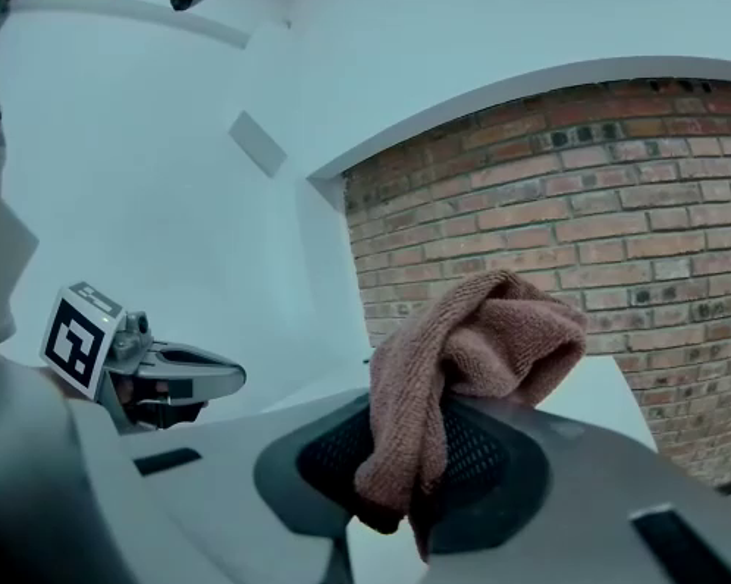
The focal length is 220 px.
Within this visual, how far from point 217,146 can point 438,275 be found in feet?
2.932

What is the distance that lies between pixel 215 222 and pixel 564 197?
101.2 centimetres

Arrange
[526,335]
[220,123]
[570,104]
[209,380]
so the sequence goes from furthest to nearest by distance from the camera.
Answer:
[220,123]
[570,104]
[209,380]
[526,335]

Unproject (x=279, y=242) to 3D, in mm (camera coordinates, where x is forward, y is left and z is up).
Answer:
(808, 320, 178)

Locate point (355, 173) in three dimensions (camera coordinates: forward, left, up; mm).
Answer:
(800, 47, 452)

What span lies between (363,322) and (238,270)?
0.491 metres

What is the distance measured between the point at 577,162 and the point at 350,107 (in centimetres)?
66.4

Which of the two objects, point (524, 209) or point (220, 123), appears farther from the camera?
point (220, 123)

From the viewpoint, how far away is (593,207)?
1.114ft

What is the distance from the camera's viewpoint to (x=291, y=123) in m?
0.720

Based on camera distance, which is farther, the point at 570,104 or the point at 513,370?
the point at 570,104

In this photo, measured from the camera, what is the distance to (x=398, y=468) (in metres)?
0.071

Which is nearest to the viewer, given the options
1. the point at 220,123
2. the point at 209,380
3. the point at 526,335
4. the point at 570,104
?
the point at 526,335

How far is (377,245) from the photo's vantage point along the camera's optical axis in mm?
786

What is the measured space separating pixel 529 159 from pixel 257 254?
0.884 m

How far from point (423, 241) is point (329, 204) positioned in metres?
0.400

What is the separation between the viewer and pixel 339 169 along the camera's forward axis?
744 millimetres

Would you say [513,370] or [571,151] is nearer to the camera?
[513,370]

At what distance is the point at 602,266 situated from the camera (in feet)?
1.146

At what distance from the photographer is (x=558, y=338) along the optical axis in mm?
78

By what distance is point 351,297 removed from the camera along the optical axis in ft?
2.853

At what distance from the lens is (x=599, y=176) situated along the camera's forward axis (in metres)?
0.312

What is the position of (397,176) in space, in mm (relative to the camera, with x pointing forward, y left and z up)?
(685, -97, 384)
